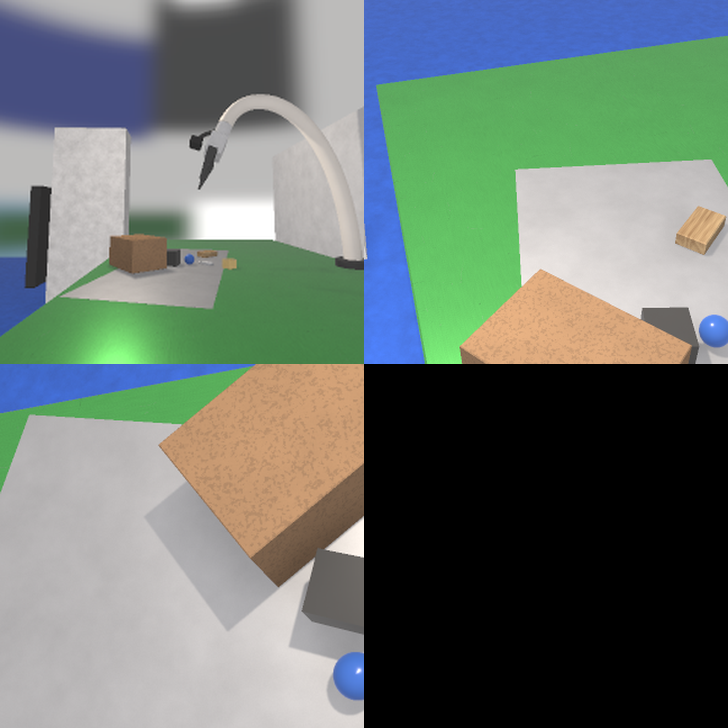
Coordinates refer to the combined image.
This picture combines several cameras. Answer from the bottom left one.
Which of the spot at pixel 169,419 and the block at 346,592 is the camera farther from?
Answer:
The spot at pixel 169,419
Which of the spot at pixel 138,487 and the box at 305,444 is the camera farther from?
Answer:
The spot at pixel 138,487
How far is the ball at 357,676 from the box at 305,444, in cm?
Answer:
14 cm
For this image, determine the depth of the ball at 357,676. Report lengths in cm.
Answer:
29 cm
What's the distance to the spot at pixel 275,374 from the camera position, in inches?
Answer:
12 in
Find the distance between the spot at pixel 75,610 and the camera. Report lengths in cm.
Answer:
41 cm
